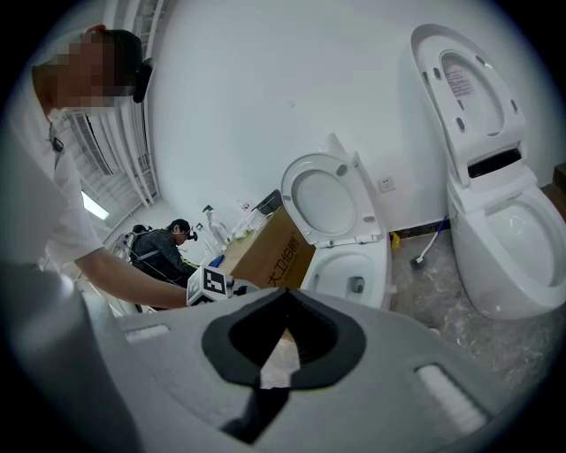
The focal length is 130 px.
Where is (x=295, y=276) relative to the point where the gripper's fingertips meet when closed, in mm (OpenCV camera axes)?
(69, 287, 709)

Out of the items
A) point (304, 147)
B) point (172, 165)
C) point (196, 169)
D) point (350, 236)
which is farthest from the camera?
point (172, 165)

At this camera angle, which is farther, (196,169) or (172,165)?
(172,165)

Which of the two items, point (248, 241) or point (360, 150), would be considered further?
point (248, 241)

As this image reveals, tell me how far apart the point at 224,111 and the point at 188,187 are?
4.388ft

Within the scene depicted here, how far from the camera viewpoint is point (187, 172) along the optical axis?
4.539 feet

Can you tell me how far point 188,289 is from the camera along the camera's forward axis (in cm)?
22.3

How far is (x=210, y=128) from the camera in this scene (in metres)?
0.82

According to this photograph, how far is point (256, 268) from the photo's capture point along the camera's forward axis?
25.78 inches

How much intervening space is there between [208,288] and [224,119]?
3.336 ft

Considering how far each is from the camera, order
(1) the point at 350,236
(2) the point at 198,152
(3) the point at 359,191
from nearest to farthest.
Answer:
1. (3) the point at 359,191
2. (1) the point at 350,236
3. (2) the point at 198,152

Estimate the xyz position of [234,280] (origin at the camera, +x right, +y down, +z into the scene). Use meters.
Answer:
(-0.128, 0.144, 0.306)

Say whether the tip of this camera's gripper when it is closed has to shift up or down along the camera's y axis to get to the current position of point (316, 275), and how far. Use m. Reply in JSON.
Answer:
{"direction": "down", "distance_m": 0.201}

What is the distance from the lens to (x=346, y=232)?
20.76 inches

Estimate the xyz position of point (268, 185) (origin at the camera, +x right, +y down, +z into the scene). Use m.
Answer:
(-0.131, -0.281, 0.968)

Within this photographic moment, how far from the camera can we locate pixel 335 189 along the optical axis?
45.4 cm

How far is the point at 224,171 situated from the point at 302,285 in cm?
108.8

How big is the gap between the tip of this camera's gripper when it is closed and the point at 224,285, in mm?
205

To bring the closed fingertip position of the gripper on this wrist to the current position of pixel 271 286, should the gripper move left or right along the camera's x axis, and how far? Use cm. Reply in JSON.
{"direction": "left", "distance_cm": 7.1}

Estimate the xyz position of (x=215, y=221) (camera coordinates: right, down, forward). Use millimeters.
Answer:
(-712, -15, 1256)

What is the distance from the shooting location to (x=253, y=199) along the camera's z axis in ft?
3.79

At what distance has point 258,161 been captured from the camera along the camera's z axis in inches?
33.88

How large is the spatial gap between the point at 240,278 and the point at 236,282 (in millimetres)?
317

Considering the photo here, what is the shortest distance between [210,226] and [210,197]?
16.82 inches

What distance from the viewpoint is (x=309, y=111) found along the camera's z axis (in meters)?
0.53

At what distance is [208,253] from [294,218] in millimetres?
2980

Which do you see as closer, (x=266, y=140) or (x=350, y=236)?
(x=350, y=236)
